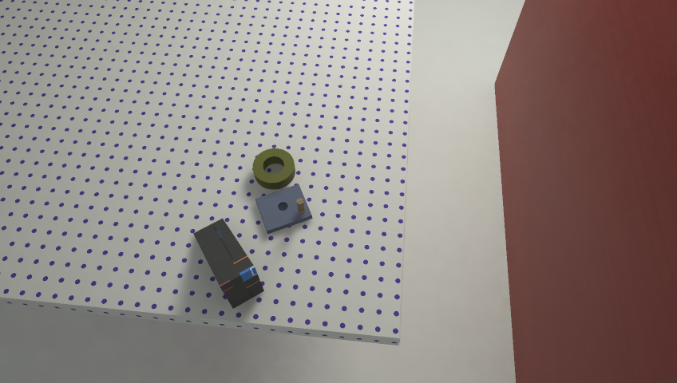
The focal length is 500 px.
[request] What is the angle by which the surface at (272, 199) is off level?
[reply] 0 degrees
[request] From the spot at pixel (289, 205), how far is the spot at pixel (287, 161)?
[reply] 7.1cm
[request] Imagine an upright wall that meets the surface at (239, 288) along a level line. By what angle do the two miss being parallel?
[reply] 0 degrees
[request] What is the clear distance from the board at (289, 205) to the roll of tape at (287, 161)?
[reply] 0.8cm
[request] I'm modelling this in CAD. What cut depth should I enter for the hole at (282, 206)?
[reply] 0.6cm
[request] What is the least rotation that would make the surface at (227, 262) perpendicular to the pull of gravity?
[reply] 32 degrees
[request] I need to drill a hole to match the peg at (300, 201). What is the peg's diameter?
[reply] 1.0cm
